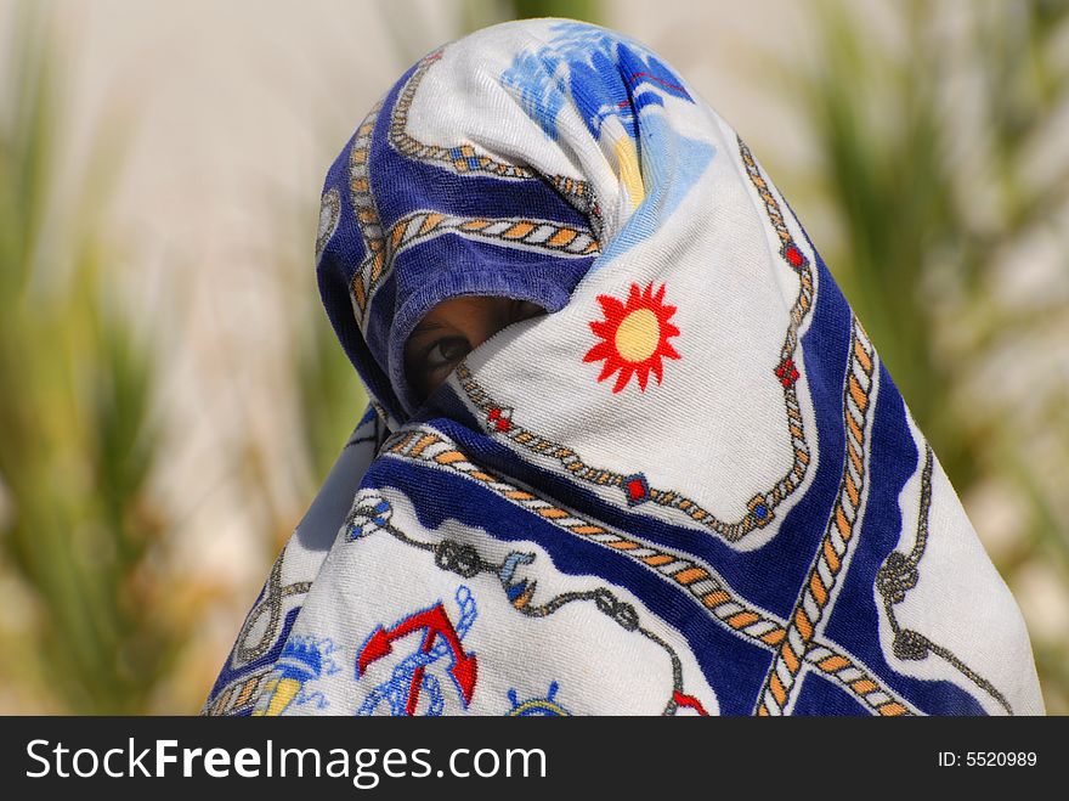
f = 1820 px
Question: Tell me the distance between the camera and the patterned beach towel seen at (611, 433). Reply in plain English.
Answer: The patterned beach towel seen at (611, 433) sits 113.5 cm from the camera.

